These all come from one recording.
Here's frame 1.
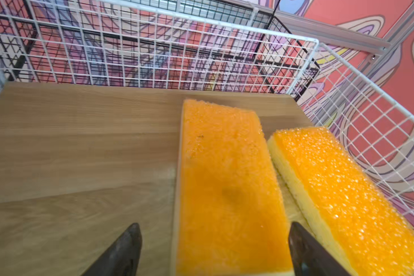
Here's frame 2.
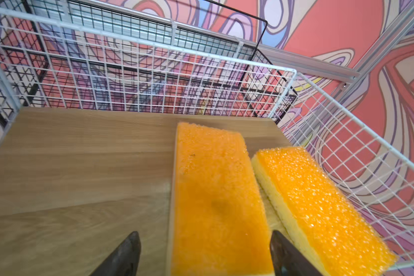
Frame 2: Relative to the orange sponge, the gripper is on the left.
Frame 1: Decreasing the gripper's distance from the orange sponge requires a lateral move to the right.
